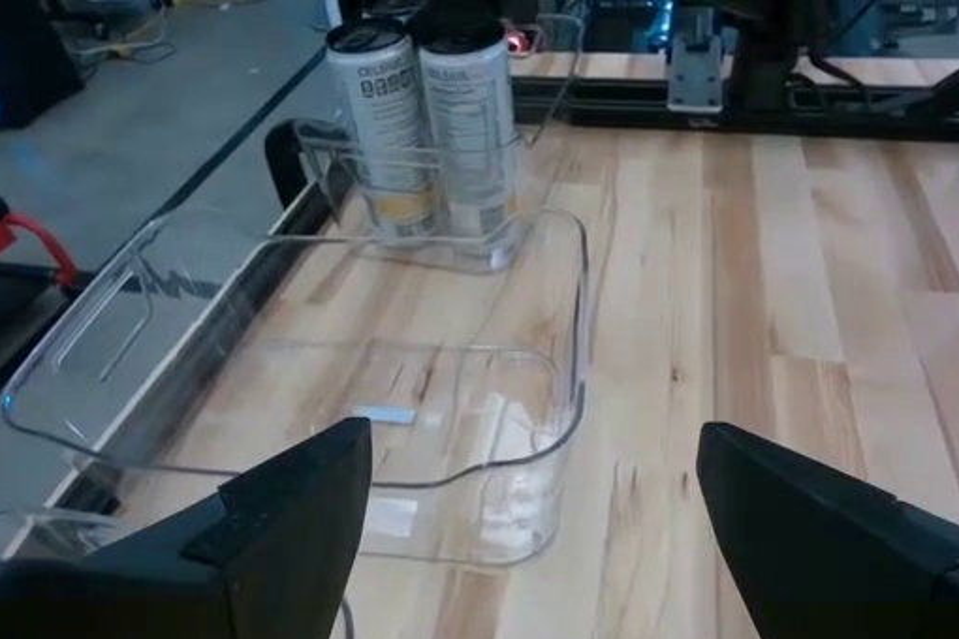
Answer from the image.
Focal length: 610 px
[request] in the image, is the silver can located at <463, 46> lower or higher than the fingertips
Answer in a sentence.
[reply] In the image, the silver can located at <463, 46> appears higher than the fingertips.
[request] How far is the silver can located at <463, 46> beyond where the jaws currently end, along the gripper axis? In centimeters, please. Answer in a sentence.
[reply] Ignoring sideways offset, the silver can located at <463, 46> is ahead of the fingertips along the tool axis by 32.0 cm.
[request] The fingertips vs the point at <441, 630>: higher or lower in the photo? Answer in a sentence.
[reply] The fingertips are higher in the photo.
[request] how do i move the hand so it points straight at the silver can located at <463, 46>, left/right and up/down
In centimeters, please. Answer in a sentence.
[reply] You point straight at the silver can located at <463, 46> after moving 2.4 cm left and 10.1 cm up.
